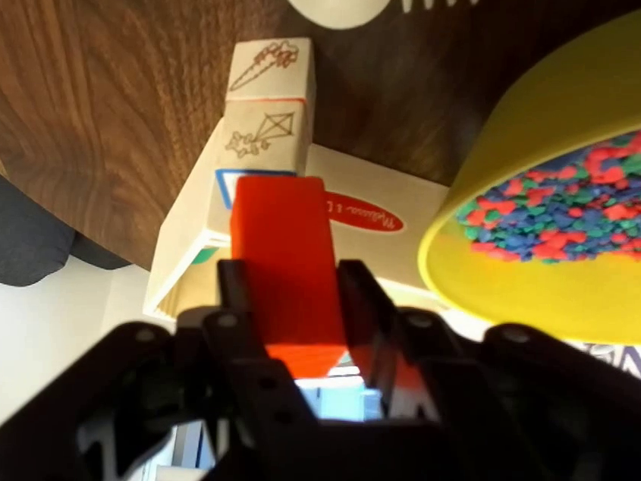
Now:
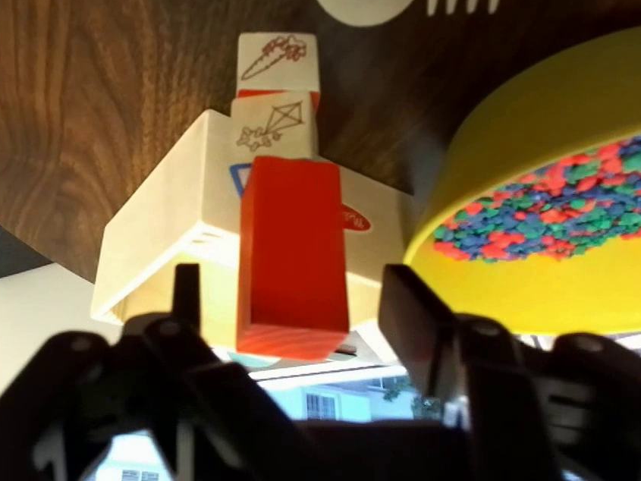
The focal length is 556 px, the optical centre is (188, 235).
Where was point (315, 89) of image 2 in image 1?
[303, 95]
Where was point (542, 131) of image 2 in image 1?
[532, 130]
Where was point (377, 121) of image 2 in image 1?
[400, 117]
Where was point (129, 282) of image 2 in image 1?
[163, 282]
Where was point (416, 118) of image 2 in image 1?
[443, 112]
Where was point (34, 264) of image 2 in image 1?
hidden
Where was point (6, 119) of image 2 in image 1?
[51, 135]
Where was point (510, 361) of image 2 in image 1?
on the gripper
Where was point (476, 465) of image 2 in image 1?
on the gripper
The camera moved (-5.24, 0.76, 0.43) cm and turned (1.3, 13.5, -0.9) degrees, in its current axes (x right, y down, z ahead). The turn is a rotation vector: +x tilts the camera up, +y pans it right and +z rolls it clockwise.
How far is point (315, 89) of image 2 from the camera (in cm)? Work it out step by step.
Match in image 1: (303, 95)
Lens distortion: small
With the camera's turn undone = (303, 95) rotated by (-1.3, -13.5, 0.9) degrees = (172, 112)
Disparity in x = 172 - 315 = -143 px
Pixels from centre = 172 - 188 = -16 px
Depth = (focal length · move right - pixels from centre · move ahead) / disparity = (556 · (-5.24) - (-16) · 0.43) / (-143) = (-2913.44 - (-6.88)) / (-143) = -2906.56 / (-143) = 20.3 cm
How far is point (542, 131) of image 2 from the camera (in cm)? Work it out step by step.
Match in image 1: (532, 130)
Lens distortion: small
With the camera's turn undone = (532, 130) rotated by (-1.3, -13.5, 0.9) degrees = (372, 157)
Disparity in x = 372 - 542 = -170 px
Pixels from centre = 372 - 188 = 184 px
Depth = (focal length · move right - pixels from centre · move ahead) / disparity = (556 · (-5.24) - 184 · 0.43) / (-170) = (-2913.44 - 79.12) / (-170) = -2992.56 / (-170) = 17.6 cm
